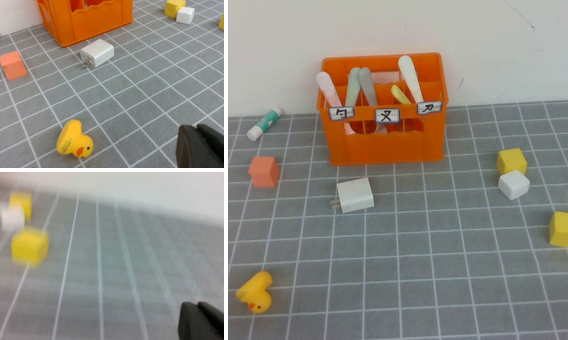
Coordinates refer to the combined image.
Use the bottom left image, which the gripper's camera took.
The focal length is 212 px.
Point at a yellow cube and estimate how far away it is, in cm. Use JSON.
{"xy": [30, 246], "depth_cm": 27.6}
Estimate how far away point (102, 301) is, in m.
0.269
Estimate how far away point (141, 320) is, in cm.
25.8
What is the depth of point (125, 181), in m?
0.574
